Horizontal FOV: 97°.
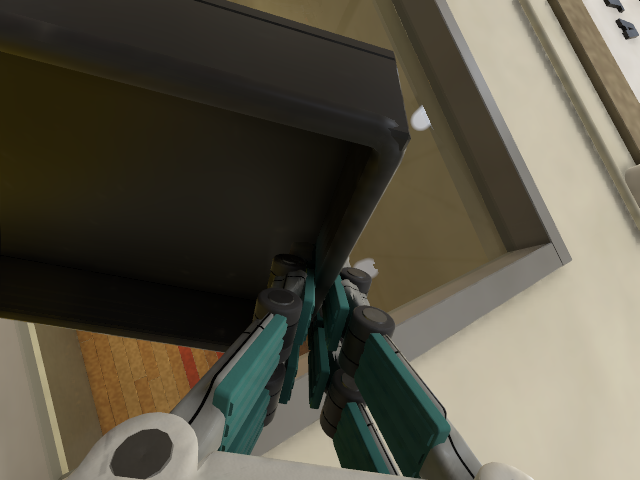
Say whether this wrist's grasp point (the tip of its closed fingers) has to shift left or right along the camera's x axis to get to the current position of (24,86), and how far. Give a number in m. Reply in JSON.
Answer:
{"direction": "left", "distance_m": 0.104}

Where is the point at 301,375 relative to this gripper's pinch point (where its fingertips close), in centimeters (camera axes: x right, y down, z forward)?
(-1.6, 12.1, 17.2)

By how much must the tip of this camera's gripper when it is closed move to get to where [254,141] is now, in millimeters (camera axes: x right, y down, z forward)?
(-22, -70, -31)

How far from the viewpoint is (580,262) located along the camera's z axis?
0.599 meters

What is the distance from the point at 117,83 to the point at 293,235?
9.8cm

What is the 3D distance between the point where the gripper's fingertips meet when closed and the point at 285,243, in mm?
39

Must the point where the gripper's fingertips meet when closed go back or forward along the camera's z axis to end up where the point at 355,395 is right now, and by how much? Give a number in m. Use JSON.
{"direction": "back", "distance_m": 0.048}

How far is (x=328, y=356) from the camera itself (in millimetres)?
119

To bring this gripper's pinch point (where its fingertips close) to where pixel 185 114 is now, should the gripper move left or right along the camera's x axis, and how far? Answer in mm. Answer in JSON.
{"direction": "left", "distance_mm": 47}

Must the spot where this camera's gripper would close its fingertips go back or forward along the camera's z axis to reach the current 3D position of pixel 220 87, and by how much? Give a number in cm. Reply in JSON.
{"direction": "back", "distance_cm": 8.9}

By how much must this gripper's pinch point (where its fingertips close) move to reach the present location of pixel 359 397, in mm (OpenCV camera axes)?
(18, 23, -48)

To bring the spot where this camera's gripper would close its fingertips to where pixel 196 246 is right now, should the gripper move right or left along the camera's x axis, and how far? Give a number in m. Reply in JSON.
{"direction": "left", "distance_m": 0.073}

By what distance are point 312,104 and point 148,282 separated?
216 mm

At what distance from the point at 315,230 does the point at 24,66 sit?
12.7 centimetres

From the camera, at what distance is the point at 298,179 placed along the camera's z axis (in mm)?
128

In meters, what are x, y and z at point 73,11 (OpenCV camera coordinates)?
(-0.053, -0.049, 0.061)

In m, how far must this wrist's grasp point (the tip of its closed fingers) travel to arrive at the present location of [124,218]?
0.116

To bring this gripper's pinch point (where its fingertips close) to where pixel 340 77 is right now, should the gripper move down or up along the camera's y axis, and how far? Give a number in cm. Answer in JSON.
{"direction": "up", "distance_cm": 7.1}

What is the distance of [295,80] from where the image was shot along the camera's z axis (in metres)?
0.065

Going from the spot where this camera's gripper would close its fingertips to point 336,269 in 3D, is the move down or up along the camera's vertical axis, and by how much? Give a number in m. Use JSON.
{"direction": "up", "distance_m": 0.020}
